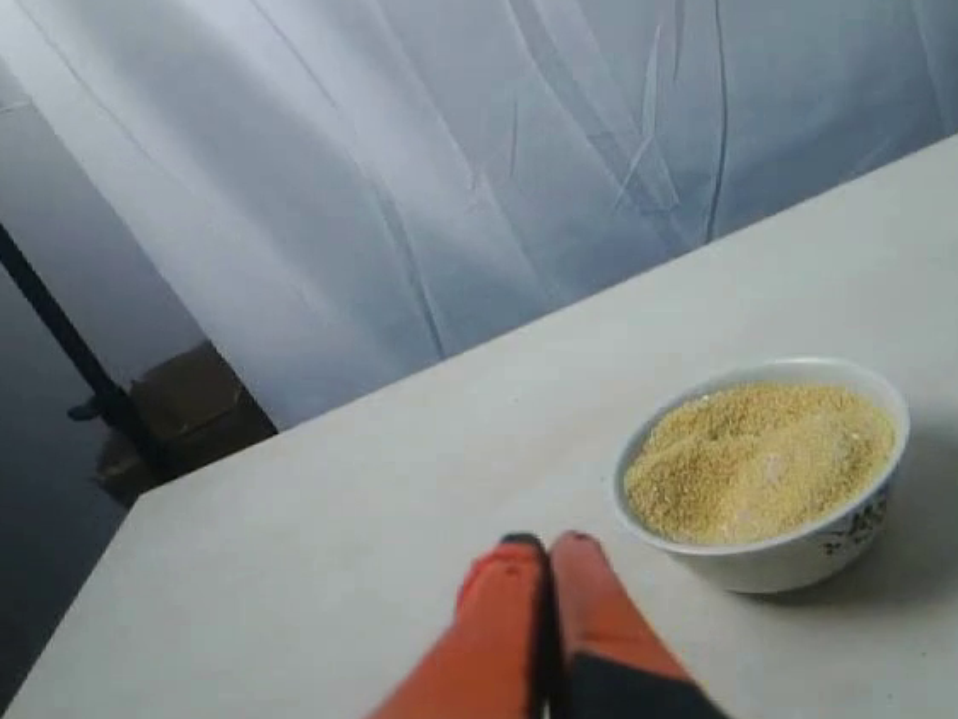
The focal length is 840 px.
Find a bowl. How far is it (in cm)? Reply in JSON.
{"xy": [796, 559], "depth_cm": 31.6}
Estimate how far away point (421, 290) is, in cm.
83.9
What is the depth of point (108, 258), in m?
0.822
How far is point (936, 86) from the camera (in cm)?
78.1
